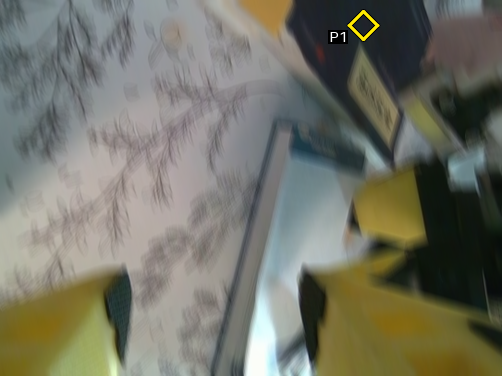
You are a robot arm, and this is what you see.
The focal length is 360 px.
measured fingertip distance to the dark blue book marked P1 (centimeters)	20
